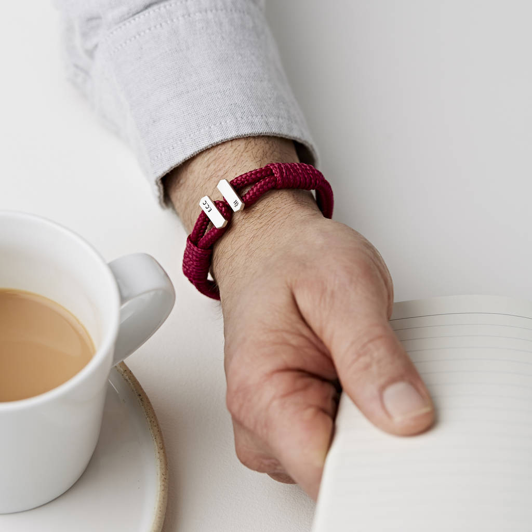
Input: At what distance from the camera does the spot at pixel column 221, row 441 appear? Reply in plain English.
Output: Depth: 43.7 cm.
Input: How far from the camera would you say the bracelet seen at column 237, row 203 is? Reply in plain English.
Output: I'd say 45.5 cm.
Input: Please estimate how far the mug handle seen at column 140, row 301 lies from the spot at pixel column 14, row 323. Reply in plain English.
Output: Straight line: 5.5 cm.
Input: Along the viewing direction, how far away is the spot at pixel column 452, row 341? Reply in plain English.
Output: It's 37.9 cm away.
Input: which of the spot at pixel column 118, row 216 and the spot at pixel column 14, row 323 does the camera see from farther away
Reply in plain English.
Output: The more distant is the spot at pixel column 118, row 216.
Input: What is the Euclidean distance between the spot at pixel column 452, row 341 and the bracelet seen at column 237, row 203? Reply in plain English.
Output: I'd say 13.2 cm.
